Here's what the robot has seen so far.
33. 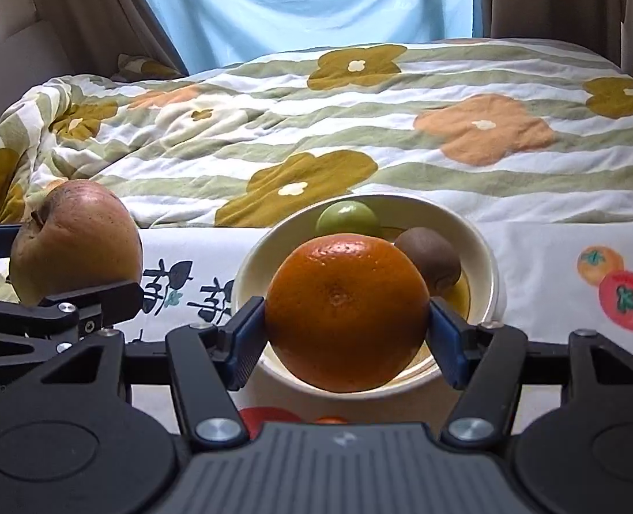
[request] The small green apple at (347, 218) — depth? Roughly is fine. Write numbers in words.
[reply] three hundred forty-one millimetres
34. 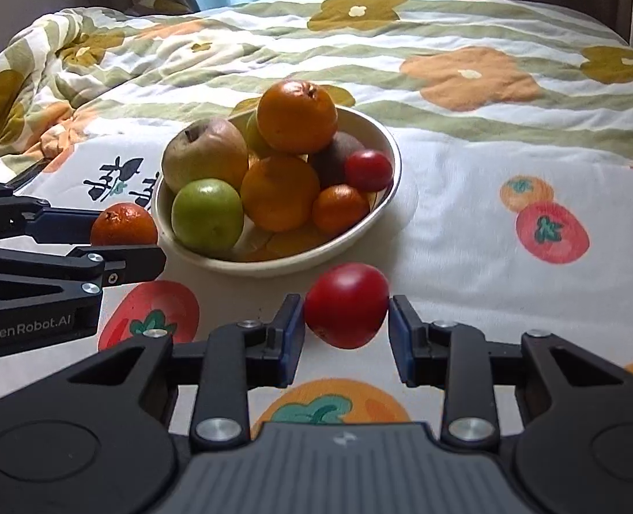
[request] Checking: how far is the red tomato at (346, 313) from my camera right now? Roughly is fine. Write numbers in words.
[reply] one hundred forty-four millimetres
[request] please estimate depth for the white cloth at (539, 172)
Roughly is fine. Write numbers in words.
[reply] three hundred thirty-two millimetres
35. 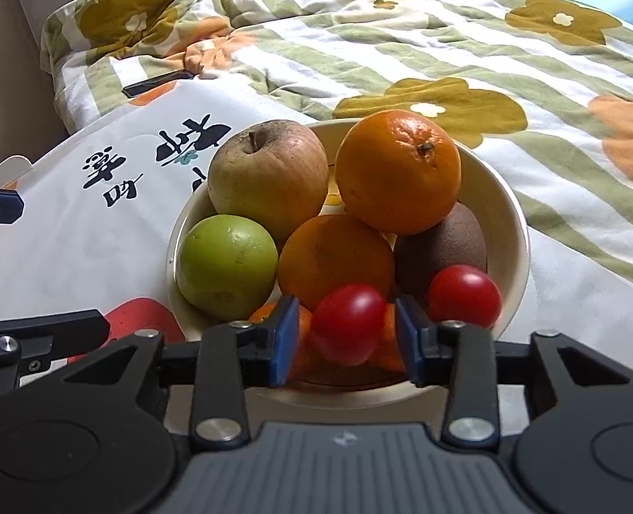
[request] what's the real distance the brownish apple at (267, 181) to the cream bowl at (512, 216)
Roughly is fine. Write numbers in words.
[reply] one hundred thirty-five millimetres
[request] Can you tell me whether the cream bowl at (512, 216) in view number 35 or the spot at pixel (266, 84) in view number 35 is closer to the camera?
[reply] the cream bowl at (512, 216) in view number 35
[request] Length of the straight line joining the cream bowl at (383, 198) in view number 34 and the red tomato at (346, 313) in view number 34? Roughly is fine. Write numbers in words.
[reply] one hundred sixty-five millimetres
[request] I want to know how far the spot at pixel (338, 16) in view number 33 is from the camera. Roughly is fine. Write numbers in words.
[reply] one thousand four hundred six millimetres
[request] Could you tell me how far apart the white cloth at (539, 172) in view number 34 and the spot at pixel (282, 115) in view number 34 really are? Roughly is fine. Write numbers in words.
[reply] two hundred twenty-four millimetres
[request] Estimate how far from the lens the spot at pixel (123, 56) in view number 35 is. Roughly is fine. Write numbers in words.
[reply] nine hundred thirteen millimetres
